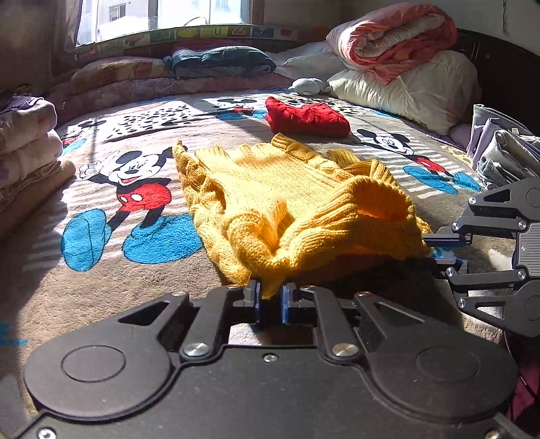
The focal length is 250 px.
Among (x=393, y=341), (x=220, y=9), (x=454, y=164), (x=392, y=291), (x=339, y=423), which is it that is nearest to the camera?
(x=339, y=423)

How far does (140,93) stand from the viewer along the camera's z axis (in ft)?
3.303

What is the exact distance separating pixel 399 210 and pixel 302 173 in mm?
204

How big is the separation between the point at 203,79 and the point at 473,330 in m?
1.353

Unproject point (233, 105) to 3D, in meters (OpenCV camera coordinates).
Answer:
(-0.139, -0.411, 0.842)

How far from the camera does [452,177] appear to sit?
1.530 feet

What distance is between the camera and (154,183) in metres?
0.365

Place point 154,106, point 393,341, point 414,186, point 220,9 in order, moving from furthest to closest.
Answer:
point 220,9 → point 154,106 → point 414,186 → point 393,341

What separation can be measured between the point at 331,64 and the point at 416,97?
604mm

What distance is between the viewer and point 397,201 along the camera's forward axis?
0.558ft

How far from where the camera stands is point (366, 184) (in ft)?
0.549

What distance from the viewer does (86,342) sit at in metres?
0.053

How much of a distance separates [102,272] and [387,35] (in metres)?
1.191

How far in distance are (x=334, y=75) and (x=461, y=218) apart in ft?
3.885

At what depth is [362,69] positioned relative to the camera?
2.978 ft

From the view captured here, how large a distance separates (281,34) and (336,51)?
0.658 meters

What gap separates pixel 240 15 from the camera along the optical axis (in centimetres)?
138.8

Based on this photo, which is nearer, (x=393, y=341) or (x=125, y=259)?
(x=393, y=341)

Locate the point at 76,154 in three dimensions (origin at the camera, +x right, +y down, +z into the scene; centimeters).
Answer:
(-50.7, -16.6, 49.2)

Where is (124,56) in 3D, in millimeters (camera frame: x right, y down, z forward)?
(-885, -969, 1081)

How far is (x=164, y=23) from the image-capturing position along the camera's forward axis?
1220 mm

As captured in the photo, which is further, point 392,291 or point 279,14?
point 279,14
